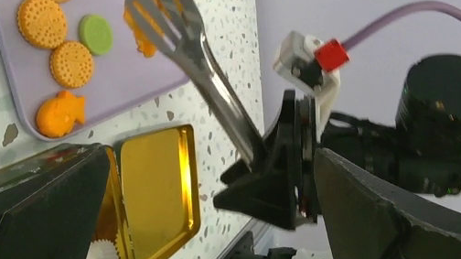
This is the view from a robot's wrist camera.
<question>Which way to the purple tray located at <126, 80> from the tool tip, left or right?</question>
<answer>left</answer>
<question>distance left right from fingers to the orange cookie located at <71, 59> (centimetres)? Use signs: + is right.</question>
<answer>-14.6</answer>
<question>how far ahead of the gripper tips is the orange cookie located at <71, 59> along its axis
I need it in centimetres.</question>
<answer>18.0</answer>
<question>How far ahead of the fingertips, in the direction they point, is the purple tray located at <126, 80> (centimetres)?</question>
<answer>22.7</answer>
